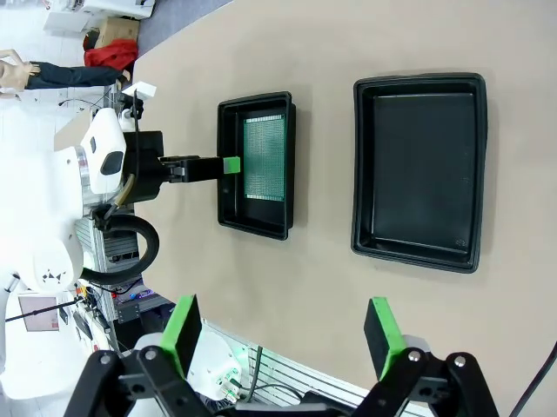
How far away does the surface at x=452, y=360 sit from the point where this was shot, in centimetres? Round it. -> About 9 cm.
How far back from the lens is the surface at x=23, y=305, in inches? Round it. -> About 72 in.
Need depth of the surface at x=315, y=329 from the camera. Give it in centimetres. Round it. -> About 42 cm.
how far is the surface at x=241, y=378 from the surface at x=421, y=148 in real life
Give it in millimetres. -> About 717 mm.
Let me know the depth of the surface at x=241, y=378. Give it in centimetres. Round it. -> About 75 cm.
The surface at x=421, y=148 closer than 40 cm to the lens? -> Yes.
